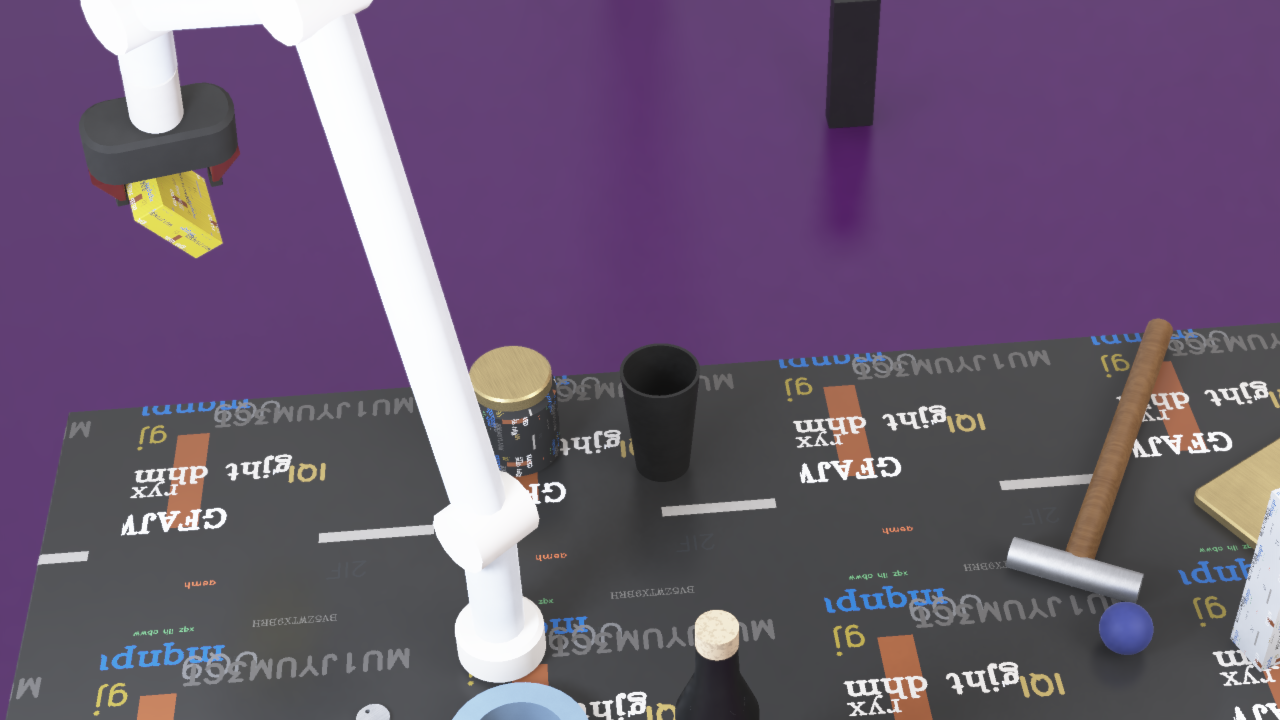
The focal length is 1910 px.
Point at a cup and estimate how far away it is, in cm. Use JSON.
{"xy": [661, 416], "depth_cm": 164.6}
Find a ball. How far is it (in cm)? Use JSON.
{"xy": [1126, 628], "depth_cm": 152.7}
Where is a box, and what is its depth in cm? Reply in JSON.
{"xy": [177, 211], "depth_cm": 155.0}
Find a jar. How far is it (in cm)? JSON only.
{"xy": [518, 408], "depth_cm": 166.3}
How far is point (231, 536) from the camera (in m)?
1.680
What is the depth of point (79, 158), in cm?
337.9
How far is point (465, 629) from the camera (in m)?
1.550
